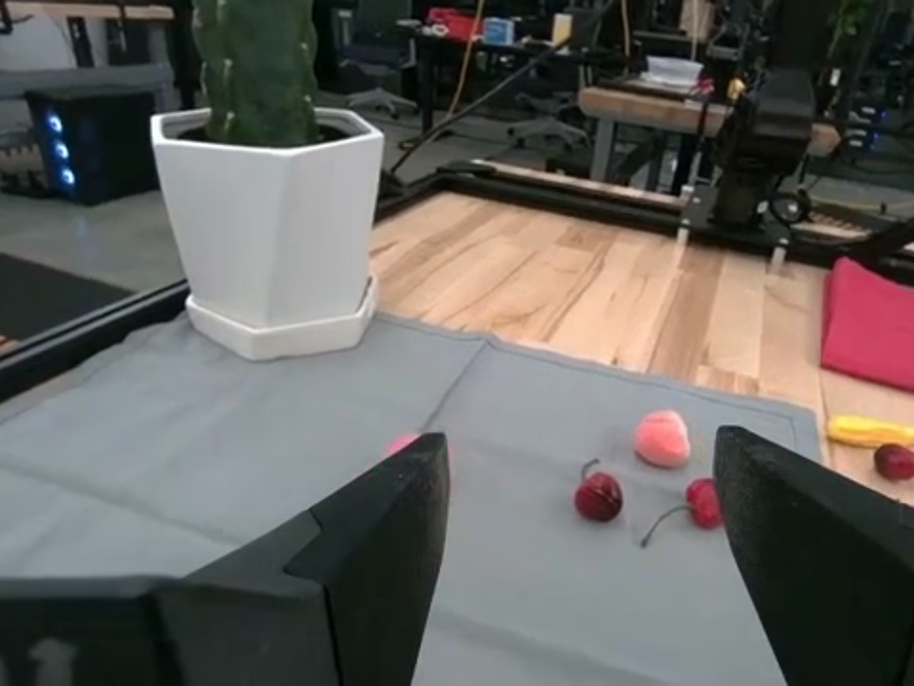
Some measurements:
> Lining up with the red toy fruit located at (598,494) — what's the left/right and up/down move for the gripper? Answer in inches. No need to be exact. Reply in plain English.
Adjust 1 in right and 5 in down.
> Tell me the along-axis distance from the gripper's tips to the white pot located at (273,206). Answer in inches. No need to be exact. Reply in plain English.
10 in more.
> How far forward is the red toy fruit located at (598,494), measured from the fingertips along where the gripper points? Answer in inches. No need to be exact. Reply in plain English.
About 6 in.
